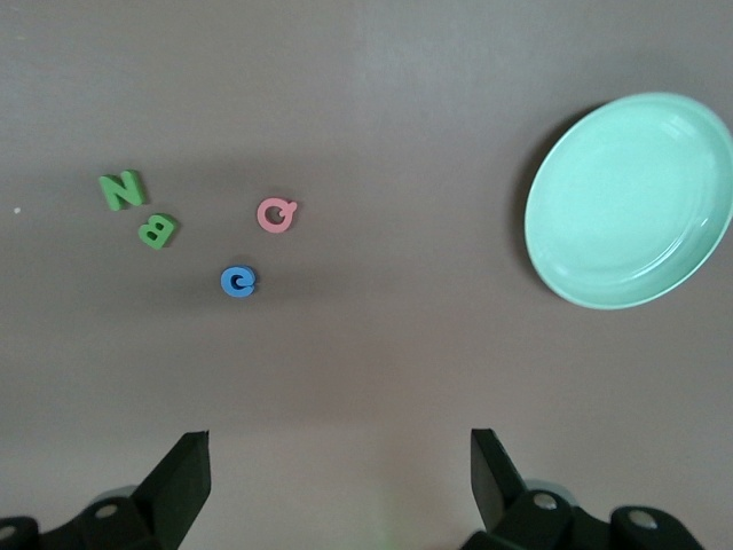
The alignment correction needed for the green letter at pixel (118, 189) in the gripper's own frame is 210 millimeters left and 110 millimeters up.
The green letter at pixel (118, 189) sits 341 millimeters from the gripper's fingertips.
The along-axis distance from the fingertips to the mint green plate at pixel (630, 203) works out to 273 millimeters.
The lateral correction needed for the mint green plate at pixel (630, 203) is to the right.
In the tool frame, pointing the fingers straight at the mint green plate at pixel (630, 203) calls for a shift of 267 millimeters right and 100 millimeters up.
